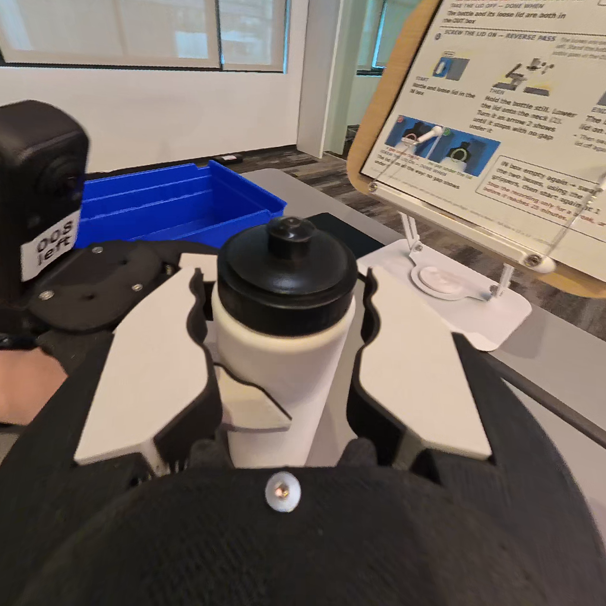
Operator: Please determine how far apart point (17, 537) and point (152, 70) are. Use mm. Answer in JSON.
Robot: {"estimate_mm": 3072}
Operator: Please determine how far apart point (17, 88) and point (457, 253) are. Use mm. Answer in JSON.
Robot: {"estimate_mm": 3083}
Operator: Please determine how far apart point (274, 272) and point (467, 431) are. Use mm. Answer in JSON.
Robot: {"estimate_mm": 81}
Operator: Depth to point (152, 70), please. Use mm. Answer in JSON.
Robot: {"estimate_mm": 2190}
